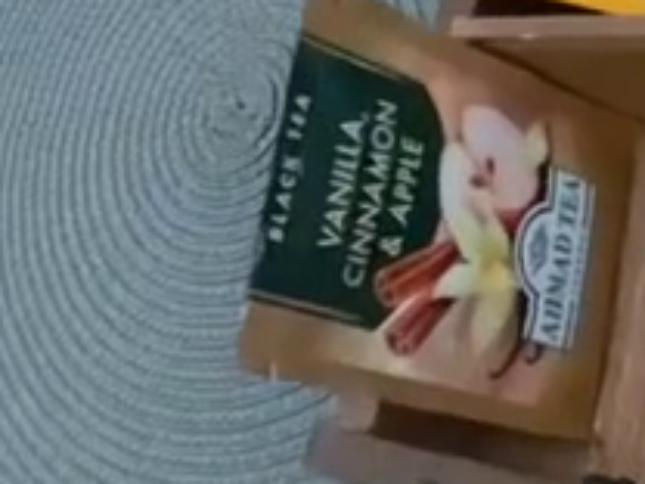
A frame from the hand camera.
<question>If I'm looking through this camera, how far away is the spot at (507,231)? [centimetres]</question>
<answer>16.8</answer>
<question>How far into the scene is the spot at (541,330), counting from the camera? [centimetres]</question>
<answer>16.9</answer>
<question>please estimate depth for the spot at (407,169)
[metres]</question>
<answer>0.159</answer>
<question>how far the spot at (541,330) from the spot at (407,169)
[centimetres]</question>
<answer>3.7</answer>
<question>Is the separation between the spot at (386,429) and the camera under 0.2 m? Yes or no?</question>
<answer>Yes</answer>
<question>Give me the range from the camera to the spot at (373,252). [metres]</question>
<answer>0.154</answer>
